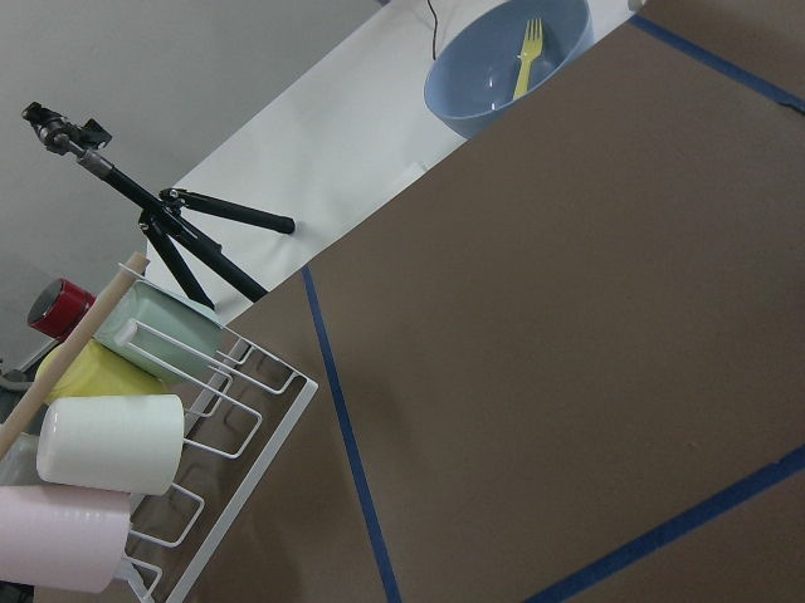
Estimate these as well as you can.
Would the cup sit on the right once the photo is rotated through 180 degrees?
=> yes
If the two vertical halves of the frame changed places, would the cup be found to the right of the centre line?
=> yes
